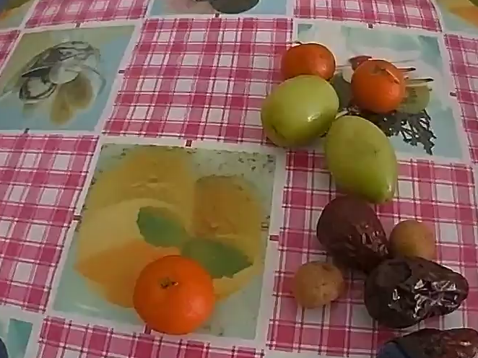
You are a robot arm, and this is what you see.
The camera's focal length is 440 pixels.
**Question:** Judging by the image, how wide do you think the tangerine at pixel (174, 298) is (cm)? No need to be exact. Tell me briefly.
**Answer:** Maybe 4 cm.

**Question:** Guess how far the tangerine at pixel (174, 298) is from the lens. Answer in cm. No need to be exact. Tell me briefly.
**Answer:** Maybe 20 cm.

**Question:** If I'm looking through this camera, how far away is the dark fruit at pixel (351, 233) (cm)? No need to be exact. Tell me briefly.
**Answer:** 21 cm, roughly.

